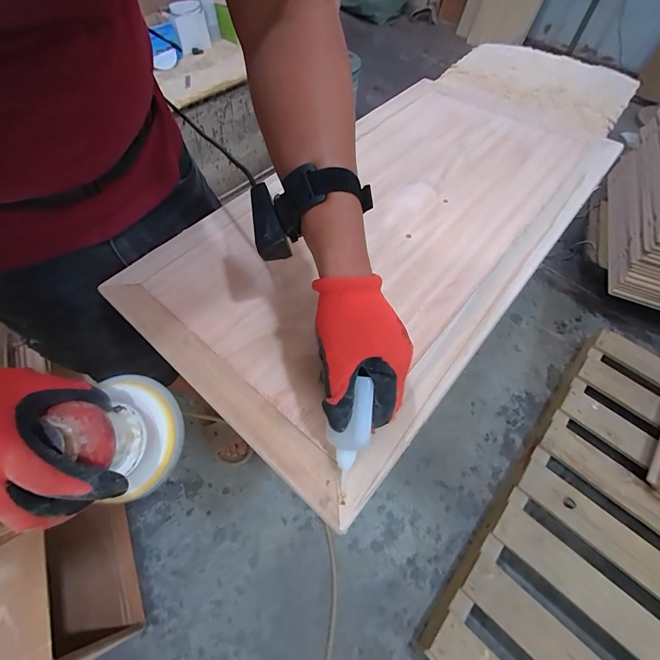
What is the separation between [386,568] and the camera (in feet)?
2.977

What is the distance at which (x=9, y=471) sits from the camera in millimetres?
227

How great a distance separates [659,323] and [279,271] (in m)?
1.533

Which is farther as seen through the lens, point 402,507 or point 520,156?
point 402,507

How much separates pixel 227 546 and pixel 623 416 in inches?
46.36

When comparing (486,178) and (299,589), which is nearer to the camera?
(486,178)

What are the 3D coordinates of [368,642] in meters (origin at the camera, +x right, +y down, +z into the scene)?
(0.091, 0.739, 0.830)

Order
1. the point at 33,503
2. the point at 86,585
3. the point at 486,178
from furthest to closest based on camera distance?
the point at 86,585, the point at 486,178, the point at 33,503

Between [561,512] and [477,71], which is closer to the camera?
[477,71]

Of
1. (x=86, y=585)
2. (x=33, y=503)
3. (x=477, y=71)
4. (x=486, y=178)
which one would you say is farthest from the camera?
(x=86, y=585)

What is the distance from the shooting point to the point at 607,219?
1.368 metres

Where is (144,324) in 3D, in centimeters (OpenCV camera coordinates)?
(-21.2, -0.7, 38.8)

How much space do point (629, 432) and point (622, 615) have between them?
45.6cm

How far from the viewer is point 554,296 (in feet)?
4.610

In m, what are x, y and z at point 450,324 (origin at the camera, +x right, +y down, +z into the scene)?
(0.135, -0.006, 0.390)

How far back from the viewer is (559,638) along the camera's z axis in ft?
2.515

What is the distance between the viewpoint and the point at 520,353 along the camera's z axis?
1.249 metres

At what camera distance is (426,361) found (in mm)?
362

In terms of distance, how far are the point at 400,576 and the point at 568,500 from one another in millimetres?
479

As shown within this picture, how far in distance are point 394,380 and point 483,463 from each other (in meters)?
0.938

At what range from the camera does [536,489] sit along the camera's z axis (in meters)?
0.923

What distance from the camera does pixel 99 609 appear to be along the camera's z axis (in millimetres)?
819

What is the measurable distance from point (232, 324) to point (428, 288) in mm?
239
